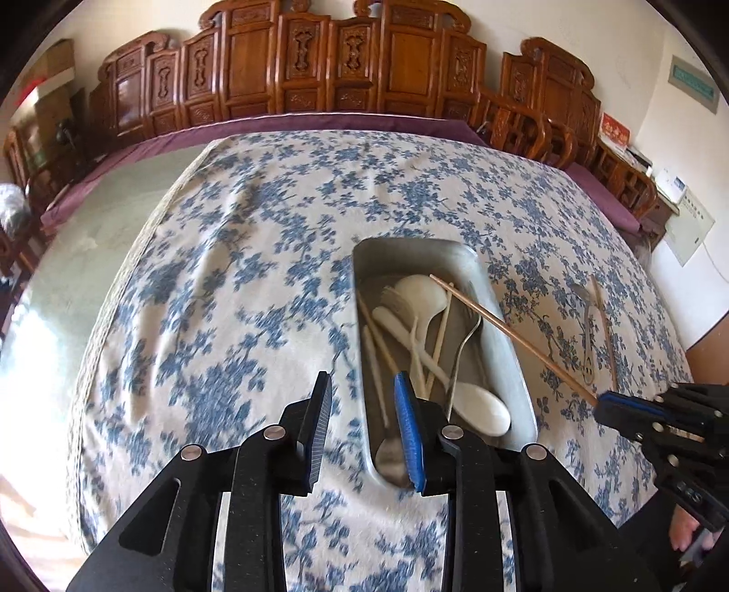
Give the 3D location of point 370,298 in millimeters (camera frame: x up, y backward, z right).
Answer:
(11, -277, 6)

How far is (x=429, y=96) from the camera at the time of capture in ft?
3.151

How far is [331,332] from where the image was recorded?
10.01 inches

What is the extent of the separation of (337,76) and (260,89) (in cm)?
34.2

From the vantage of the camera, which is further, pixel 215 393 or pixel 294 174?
pixel 294 174

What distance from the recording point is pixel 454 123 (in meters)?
0.997

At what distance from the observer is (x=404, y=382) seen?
0.117 meters

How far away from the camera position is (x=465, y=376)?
23.8 centimetres

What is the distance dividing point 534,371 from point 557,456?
9.4cm

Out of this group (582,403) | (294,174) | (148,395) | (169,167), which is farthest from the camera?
(169,167)

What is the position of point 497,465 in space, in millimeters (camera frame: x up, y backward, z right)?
(-48, -69, 41)

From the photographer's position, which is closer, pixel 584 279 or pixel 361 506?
pixel 361 506

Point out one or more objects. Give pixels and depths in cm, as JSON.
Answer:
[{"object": "metal fork", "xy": [461, 346], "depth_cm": 24.3}]

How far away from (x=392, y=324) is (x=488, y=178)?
1.386 feet

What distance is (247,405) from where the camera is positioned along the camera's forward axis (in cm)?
20.9

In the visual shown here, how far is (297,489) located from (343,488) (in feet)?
0.447

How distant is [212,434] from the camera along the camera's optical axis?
189 millimetres

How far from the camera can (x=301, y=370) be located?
231 mm
